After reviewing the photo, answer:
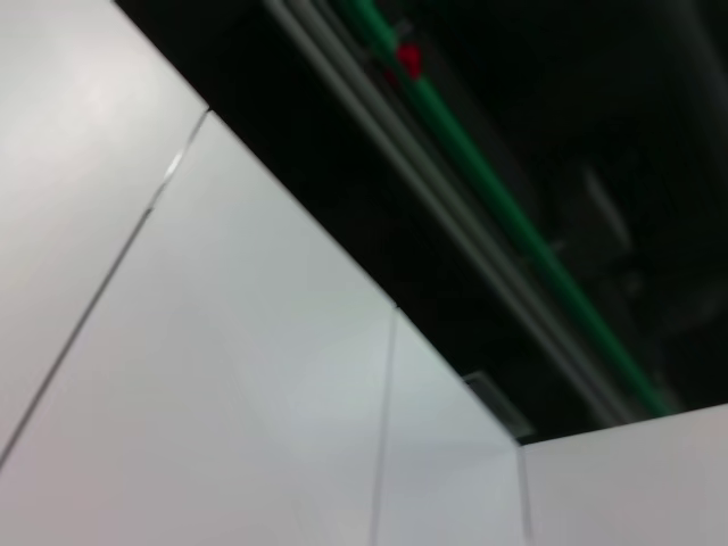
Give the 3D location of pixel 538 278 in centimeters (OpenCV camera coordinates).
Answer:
(85.3, 0.9, 325.5)

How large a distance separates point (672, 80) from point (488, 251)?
97.7 cm

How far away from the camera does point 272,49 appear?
2492 mm

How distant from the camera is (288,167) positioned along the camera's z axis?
2912 mm

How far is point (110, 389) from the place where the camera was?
59.5 centimetres

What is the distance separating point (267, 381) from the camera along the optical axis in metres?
0.773

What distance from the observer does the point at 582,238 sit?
318.2 cm

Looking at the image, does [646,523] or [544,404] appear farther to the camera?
[544,404]

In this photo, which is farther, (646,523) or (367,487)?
(646,523)

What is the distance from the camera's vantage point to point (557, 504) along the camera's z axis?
4.069 ft

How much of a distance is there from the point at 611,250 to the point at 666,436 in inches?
84.34

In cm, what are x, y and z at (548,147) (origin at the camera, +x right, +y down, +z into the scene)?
(80.1, -53.8, 290.2)

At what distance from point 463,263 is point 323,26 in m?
1.219

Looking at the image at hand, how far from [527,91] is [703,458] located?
1.921 m

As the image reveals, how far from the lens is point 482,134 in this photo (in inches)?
113.04

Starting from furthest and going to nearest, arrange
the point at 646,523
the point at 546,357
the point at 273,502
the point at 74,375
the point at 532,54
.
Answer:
the point at 546,357 → the point at 532,54 → the point at 646,523 → the point at 273,502 → the point at 74,375

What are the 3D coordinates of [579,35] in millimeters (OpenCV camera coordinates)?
(836, -904, 2624)

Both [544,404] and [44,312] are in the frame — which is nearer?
[44,312]

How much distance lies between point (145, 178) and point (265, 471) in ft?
1.114

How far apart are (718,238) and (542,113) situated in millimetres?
1043

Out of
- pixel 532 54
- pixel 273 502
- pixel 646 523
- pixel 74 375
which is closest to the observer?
pixel 74 375

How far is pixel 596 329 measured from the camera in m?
3.427

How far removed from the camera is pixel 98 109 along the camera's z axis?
74.6cm
